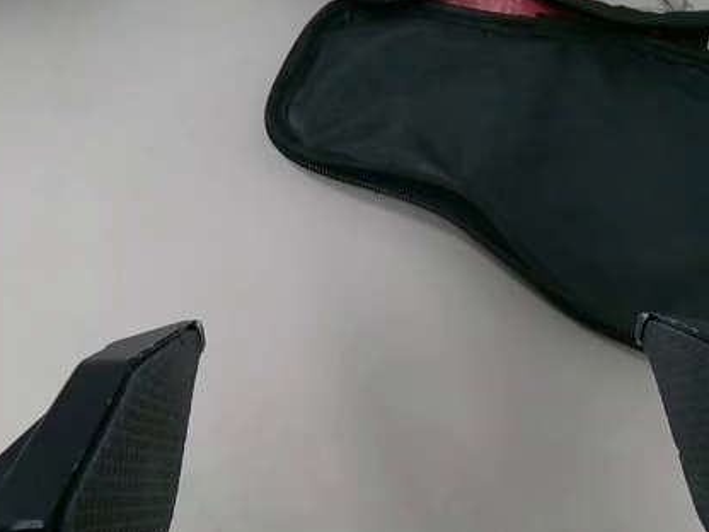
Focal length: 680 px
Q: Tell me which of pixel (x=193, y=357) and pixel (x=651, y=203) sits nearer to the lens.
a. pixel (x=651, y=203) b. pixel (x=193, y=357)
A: b. pixel (x=193, y=357)
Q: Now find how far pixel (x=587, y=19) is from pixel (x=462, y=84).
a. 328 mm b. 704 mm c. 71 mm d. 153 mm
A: c. 71 mm
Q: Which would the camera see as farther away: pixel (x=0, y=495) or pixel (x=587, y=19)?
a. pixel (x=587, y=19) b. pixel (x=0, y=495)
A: a. pixel (x=587, y=19)
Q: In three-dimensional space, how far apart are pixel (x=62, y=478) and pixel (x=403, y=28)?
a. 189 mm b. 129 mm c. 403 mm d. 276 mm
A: d. 276 mm
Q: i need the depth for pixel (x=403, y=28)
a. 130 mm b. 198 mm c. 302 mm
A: c. 302 mm
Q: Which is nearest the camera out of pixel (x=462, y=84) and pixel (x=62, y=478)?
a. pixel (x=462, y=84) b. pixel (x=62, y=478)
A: b. pixel (x=62, y=478)
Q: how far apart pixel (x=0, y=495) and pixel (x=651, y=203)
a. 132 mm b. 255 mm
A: b. 255 mm
